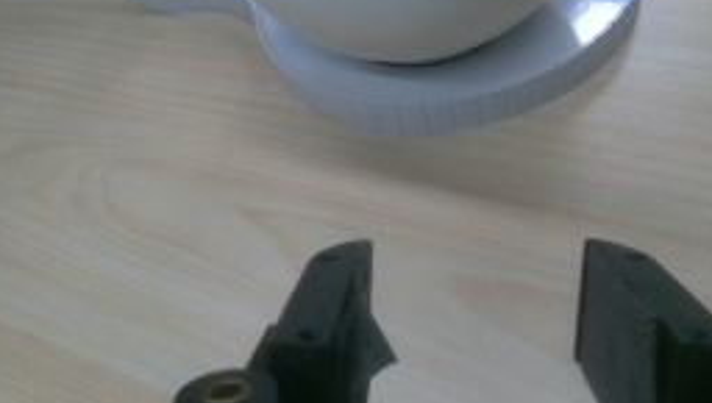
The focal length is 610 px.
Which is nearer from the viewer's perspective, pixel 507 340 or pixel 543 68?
pixel 507 340

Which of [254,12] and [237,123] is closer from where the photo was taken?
[237,123]

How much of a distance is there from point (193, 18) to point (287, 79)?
0.295 feet

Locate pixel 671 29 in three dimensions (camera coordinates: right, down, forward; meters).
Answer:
(0.124, -0.068, 0.231)

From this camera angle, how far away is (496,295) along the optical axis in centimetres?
18.0

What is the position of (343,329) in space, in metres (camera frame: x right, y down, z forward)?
(-0.002, 0.017, 0.080)

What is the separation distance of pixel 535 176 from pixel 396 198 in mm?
49

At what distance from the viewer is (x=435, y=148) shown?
223mm

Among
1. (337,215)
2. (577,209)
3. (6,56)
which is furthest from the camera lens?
(6,56)

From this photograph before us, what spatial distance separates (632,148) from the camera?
0.20m

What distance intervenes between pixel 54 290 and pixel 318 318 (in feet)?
0.60

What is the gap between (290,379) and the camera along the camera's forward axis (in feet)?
0.24

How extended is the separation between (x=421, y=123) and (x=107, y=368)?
0.447 ft

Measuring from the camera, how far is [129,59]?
12.04 inches

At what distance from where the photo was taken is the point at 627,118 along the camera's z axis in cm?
20.9

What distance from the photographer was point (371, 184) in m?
0.22

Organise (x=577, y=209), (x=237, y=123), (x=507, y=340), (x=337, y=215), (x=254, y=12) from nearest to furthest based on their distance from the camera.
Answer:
1. (x=507, y=340)
2. (x=577, y=209)
3. (x=337, y=215)
4. (x=237, y=123)
5. (x=254, y=12)

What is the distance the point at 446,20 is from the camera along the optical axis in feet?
0.62

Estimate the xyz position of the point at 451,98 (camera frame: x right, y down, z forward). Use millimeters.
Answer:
(35, -37, 219)

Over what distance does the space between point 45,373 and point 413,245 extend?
0.13 m

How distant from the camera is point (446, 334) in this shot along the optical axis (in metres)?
0.18

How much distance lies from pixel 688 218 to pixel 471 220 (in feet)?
0.22

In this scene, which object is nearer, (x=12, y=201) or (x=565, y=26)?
(x=565, y=26)
